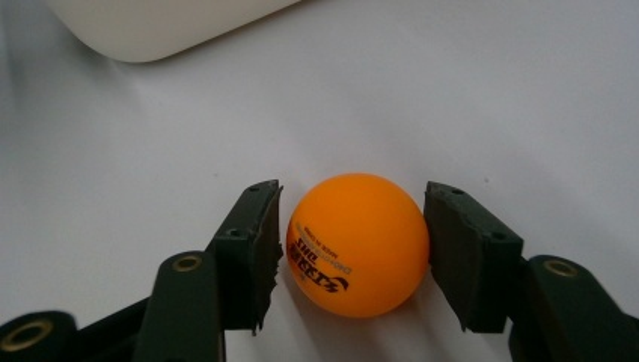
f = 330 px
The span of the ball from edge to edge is 0.03 m.
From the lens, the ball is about 0.07 m away.
